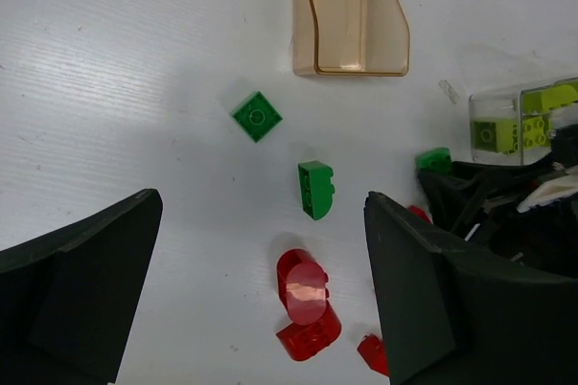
Tapping the green brick @ (x=255, y=114) on its right side as the camera sees it: will that move the green brick @ (x=255, y=114) away from the red lego @ (x=372, y=351)? yes
Which way, right or left in the image, would the green brick @ (x=255, y=114) be shoved if the red lego @ (x=372, y=351) were pushed straight into it? left
